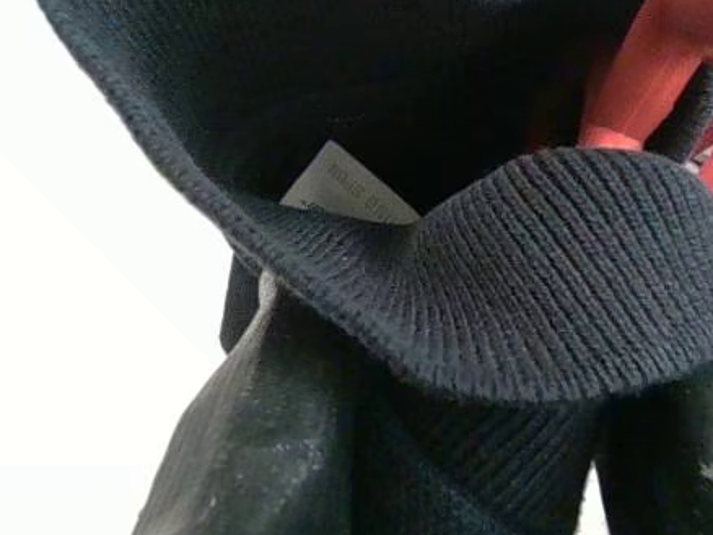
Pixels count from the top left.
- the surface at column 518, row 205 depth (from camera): 0.061 m.
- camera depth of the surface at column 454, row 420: 0.066 m.
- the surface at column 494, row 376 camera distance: 0.059 m.
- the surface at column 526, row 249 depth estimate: 0.060 m.
